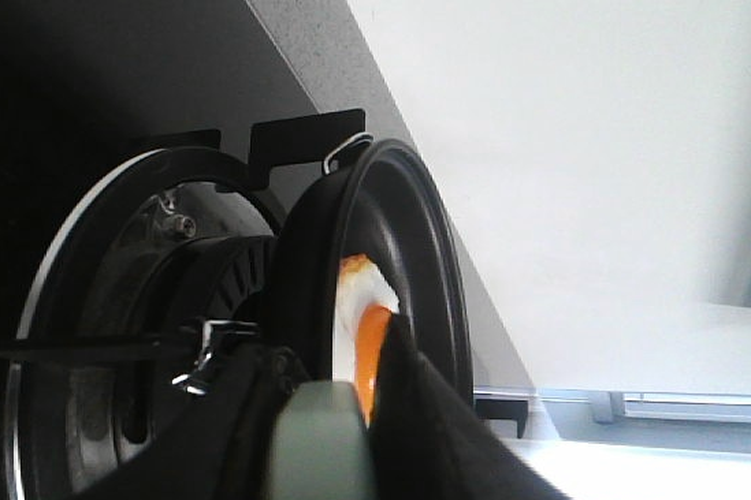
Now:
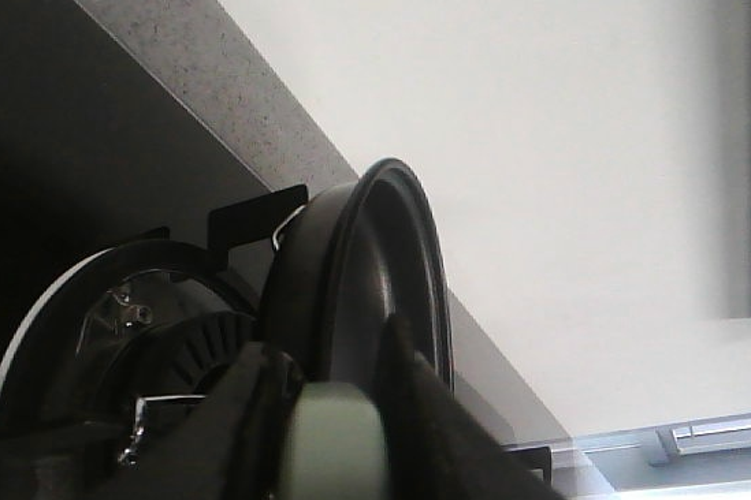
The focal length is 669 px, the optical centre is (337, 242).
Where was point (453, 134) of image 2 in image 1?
[505, 76]
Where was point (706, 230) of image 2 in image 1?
[730, 216]
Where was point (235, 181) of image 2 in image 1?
[283, 91]
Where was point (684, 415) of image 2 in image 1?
[648, 385]
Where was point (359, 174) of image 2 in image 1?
[397, 100]
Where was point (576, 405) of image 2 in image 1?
[550, 359]
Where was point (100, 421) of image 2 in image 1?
[162, 339]
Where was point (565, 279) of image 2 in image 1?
[576, 241]
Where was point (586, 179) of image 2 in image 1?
[627, 145]
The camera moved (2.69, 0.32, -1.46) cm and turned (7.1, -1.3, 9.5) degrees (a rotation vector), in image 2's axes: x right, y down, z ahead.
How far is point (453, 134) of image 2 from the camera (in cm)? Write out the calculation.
Match in image 1: (505, 76)
Lens distortion: small
With the camera's turn undone = (505, 76) rotated by (-7.1, 1.3, -9.5) degrees = (494, 135)
Disparity in x = 494 - 453 = 41 px
Pixels from centre = 494 - 337 = 157 px
Depth = (focal length · move right - pixels from centre · move ahead) / disparity = (669 · 2.69 - 157 · (-1.46)) / 41 = (1799.61 - (-229.22)) / 41 = 2028.83 / 41 = 49.5 cm
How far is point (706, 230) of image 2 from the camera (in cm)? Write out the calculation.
Match in image 1: (730, 216)
Lens distortion: small
With the camera's turn undone = (730, 216) rotated by (-7.1, 1.3, -9.5) degrees = (746, 232)
Disparity in x = 746 - 706 = 40 px
Pixels from centre = 746 - 337 = 409 px
Depth = (focal length · move right - pixels from centre · move ahead) / disparity = (669 · 2.69 - 409 · (-1.46)) / 40 = (1799.61 - (-597.14)) / 40 = 2396.75 / 40 = 59.9 cm
